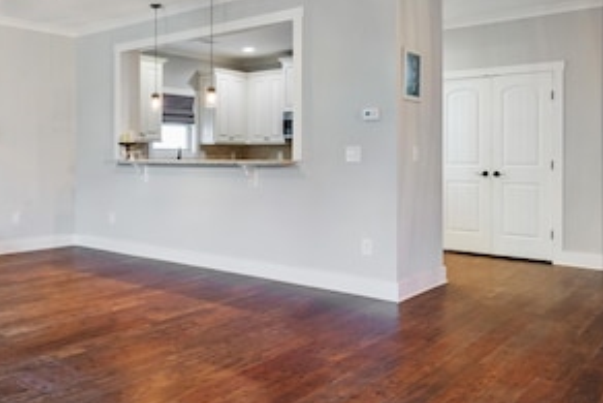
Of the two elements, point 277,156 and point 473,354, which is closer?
point 473,354

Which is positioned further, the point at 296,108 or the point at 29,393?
the point at 296,108

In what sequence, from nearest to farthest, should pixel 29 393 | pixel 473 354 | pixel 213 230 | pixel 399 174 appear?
pixel 29 393 → pixel 473 354 → pixel 399 174 → pixel 213 230

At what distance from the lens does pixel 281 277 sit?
5445mm

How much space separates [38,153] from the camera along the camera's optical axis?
657 cm

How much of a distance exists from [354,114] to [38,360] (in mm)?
3013

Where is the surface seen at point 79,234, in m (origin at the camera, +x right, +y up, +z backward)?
(-2.66, -0.40, -6.99)

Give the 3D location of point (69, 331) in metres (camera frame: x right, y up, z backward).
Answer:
(-1.47, -0.82, -3.70)

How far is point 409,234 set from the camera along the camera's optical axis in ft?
16.5

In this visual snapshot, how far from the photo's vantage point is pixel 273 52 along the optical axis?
8.38 meters

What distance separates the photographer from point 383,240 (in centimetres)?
492

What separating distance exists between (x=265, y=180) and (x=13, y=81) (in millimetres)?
3158

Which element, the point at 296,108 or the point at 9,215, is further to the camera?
the point at 9,215

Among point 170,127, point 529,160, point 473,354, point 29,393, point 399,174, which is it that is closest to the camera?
point 29,393

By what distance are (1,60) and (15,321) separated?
355cm

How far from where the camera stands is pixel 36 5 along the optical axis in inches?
222

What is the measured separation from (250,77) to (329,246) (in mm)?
4593

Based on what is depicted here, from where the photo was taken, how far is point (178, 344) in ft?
11.8

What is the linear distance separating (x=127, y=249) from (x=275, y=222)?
2.02m

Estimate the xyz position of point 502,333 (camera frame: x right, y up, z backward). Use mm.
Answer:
(1203, -807, -4203)

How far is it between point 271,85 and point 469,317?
5.27 meters

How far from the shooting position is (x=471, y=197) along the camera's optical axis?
7309mm

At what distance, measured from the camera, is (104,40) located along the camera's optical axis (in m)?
6.63
